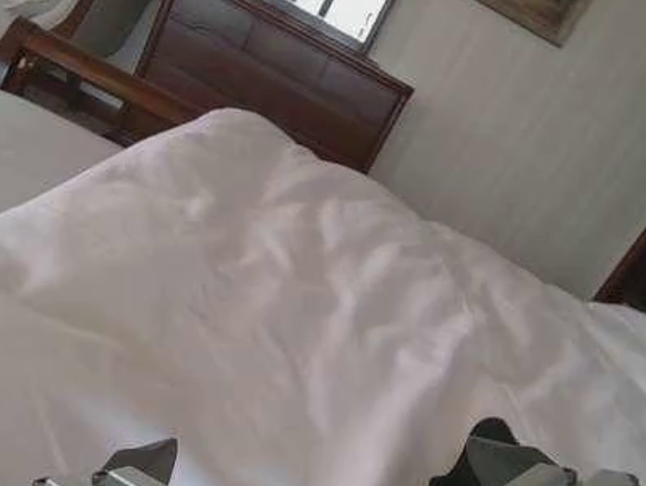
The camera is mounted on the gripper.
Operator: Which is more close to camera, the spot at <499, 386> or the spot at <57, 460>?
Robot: I'd say the spot at <57, 460>.
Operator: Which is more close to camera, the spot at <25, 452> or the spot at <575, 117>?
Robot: I'd say the spot at <25, 452>.
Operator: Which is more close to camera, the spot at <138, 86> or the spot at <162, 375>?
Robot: I'd say the spot at <162, 375>.
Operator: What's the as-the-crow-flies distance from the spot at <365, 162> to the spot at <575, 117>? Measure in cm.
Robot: Around 121.2 cm.
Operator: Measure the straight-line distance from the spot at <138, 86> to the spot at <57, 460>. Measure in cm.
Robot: It comes to 131.6 cm.
